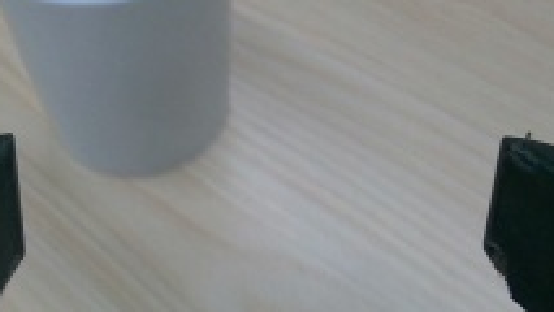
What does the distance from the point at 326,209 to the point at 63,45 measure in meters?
0.12

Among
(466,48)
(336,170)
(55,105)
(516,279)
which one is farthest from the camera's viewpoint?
(466,48)

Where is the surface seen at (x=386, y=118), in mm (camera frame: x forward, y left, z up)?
(260, -48, 17)

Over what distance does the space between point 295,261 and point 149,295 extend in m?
0.06

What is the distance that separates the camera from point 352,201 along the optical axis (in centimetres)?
23.4

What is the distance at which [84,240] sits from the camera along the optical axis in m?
0.21

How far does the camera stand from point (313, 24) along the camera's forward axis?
29.2 centimetres

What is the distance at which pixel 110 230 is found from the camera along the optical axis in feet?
0.72

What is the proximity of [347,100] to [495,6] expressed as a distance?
0.350ft

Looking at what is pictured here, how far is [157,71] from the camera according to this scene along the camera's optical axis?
18.5cm

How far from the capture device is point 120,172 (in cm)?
22.9

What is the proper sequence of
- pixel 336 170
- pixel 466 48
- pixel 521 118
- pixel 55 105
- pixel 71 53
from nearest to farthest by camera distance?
pixel 71 53 < pixel 55 105 < pixel 336 170 < pixel 521 118 < pixel 466 48

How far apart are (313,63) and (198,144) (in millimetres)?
76

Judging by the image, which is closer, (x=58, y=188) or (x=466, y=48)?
(x=58, y=188)

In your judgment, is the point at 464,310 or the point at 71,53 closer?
the point at 71,53

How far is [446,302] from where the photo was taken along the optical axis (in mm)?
214

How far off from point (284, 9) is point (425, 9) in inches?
2.89

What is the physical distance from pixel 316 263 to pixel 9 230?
14.6 cm

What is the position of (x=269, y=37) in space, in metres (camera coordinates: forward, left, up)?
(0.285, 0.005, 0.060)

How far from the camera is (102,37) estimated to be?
166mm

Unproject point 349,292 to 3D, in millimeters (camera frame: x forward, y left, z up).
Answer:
(213, -25, -49)

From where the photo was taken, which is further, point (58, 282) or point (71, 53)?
point (58, 282)

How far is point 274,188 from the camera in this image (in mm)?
235
